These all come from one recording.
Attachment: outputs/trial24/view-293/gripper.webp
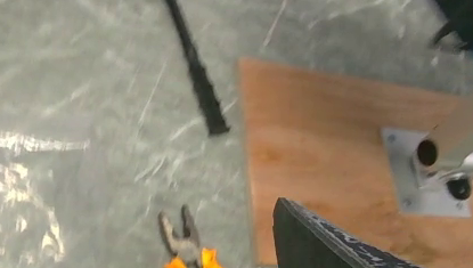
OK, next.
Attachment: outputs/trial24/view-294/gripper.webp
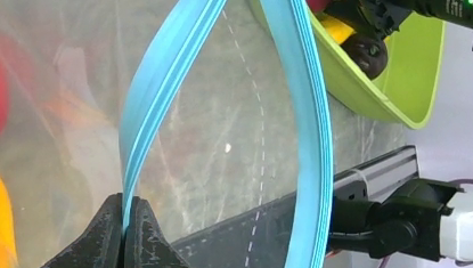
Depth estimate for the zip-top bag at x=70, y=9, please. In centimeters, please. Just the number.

38.2

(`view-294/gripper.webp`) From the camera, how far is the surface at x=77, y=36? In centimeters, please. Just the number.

38.6

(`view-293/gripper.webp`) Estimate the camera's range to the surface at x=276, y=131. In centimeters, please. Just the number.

52.4

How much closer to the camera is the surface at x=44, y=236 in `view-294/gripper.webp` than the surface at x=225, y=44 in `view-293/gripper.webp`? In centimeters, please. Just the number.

20.5

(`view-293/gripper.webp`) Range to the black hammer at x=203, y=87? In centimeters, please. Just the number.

50.8

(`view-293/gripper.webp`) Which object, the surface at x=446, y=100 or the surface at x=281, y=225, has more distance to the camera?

surface at x=446, y=100

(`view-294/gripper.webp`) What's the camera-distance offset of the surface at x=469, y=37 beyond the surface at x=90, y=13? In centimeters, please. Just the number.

38.6

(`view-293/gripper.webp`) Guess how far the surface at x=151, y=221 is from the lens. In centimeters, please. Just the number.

43.5

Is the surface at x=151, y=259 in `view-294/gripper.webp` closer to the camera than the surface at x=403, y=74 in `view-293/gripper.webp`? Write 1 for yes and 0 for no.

1

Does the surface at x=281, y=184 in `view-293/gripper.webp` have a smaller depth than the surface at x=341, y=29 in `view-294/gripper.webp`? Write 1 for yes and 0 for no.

1

